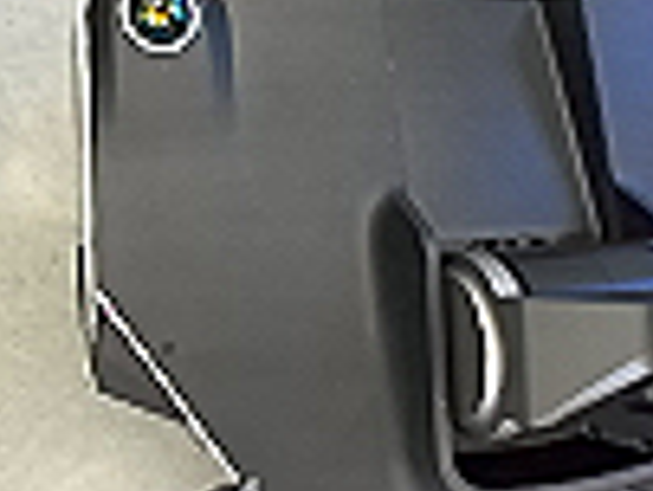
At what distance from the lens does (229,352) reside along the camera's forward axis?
0.406 metres

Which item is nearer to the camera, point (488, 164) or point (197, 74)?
point (197, 74)

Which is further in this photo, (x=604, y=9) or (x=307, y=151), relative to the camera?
(x=604, y=9)

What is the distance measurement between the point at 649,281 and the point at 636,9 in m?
0.297

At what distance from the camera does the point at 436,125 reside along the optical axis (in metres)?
0.507

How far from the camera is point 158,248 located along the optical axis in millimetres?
412

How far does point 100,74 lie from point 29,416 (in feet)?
1.477

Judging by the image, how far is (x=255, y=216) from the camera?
1.399ft

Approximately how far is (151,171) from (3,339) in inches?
15.22

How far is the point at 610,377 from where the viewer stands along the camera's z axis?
1.056 ft

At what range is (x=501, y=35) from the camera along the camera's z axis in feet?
1.806

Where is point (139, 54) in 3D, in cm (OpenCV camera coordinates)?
(-13.4, -13.7, 42.3)

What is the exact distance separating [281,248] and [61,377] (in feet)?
1.337

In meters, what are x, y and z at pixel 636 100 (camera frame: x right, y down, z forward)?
(0.279, -0.131, 0.523)

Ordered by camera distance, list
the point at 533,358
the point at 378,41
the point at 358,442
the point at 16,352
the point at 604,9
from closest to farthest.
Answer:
the point at 533,358 < the point at 358,442 < the point at 378,41 < the point at 604,9 < the point at 16,352

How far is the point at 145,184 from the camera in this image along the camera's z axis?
1.366 ft

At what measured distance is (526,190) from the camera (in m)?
0.513

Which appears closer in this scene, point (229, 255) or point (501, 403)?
point (501, 403)

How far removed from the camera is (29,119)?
26.70 inches

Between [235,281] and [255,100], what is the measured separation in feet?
0.448

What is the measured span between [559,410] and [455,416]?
0.077 metres

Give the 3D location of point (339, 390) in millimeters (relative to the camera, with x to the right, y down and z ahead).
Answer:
(9, 102, 412)

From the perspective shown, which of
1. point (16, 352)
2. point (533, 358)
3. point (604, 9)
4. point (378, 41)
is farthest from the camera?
point (16, 352)
